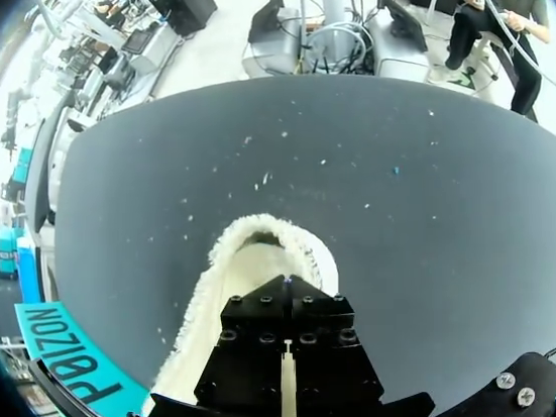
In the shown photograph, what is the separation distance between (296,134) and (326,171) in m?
0.038

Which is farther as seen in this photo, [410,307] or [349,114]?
[349,114]

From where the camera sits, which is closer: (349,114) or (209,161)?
(349,114)

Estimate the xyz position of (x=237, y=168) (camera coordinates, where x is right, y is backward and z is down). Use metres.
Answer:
(-0.032, -0.167, -0.032)

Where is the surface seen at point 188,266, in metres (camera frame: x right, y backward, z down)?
(-0.077, -0.168, 0.050)

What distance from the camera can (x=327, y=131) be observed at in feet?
0.500

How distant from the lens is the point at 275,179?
0.517ft

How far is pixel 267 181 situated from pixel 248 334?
11.2cm

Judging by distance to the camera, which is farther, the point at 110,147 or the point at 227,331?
the point at 110,147

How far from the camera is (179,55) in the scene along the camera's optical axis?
1337mm

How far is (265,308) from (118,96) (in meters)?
2.295

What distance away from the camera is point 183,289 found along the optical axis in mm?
167

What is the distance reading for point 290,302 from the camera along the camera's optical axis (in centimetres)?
8.7

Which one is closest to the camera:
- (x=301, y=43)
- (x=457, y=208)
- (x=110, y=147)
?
(x=457, y=208)

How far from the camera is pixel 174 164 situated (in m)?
0.187

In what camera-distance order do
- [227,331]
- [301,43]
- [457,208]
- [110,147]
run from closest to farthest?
[227,331] < [457,208] < [110,147] < [301,43]

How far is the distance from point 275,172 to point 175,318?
0.163m

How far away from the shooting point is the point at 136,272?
0.185 meters

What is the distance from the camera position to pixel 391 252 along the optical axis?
13.0cm

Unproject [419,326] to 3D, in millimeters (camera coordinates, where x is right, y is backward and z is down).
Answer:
(104, -115, 89)

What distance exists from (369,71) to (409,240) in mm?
955

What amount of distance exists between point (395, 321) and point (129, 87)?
2.227m

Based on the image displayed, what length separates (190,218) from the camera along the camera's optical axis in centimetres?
17.3
